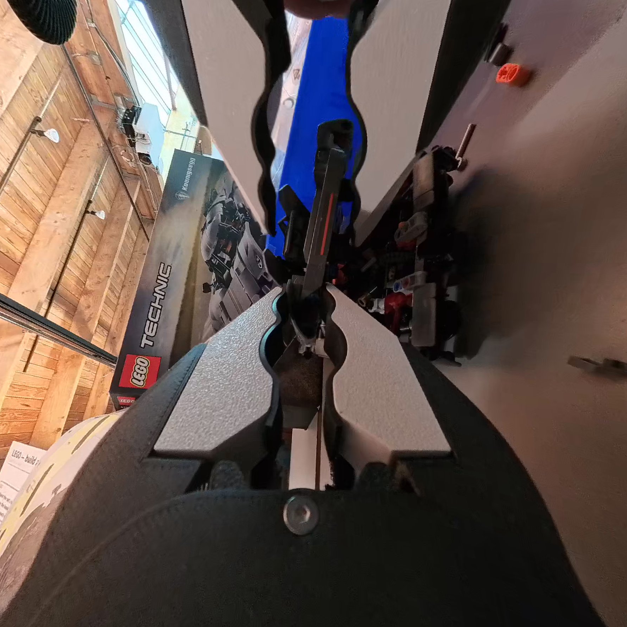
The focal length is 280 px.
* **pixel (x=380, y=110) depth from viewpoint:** 9.6 cm
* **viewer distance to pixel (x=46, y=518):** 21.5 cm
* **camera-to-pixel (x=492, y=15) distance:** 7.5 cm
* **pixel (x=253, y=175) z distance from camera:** 12.5 cm
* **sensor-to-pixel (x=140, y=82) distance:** 431.7 cm
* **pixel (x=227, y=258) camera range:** 41.7 cm
